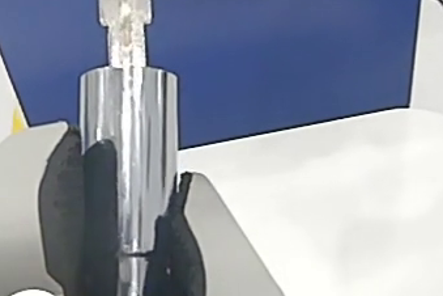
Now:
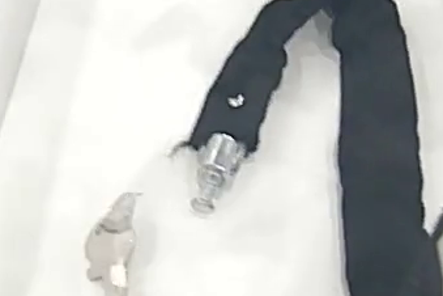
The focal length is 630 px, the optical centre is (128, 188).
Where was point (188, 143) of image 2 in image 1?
out of view
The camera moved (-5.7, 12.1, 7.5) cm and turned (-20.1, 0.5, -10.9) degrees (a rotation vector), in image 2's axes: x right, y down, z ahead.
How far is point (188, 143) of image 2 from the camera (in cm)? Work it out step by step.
In image 1: out of view, so can't triangulate
Estimated depth ≈ 29.0 cm
